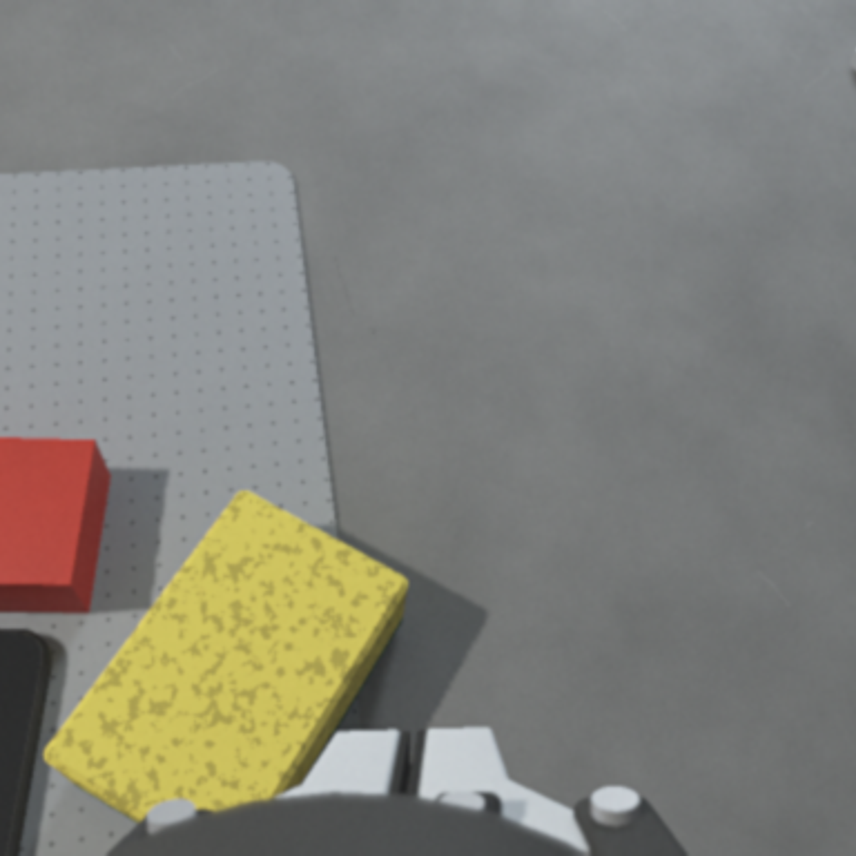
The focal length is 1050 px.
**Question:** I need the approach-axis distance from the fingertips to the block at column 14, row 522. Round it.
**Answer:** About 21 centimeters.

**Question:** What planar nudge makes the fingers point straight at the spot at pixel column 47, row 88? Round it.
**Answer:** Left: 19 centimeters / up: 13 centimeters.

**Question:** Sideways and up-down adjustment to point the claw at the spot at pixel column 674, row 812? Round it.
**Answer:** Right: 7 centimeters / down: 12 centimeters.

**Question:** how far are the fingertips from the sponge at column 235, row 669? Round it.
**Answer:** About 20 centimeters.

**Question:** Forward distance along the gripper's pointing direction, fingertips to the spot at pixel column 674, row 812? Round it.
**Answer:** About 20 centimeters.

